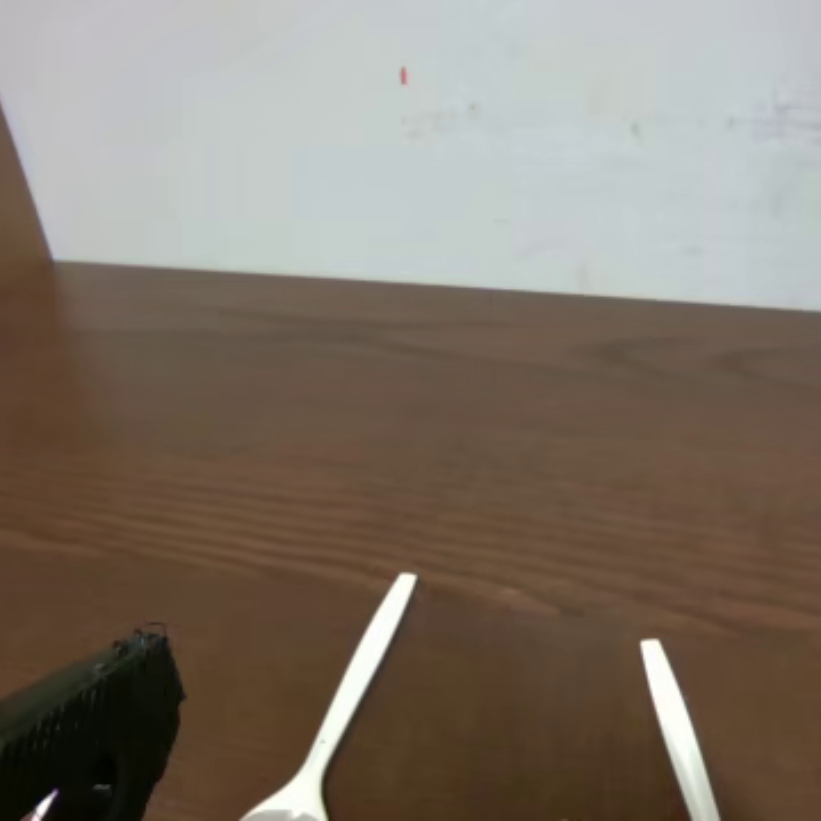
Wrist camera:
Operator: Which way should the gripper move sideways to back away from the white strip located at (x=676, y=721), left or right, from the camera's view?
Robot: Left
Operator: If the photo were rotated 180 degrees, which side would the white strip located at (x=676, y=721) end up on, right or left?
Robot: Left
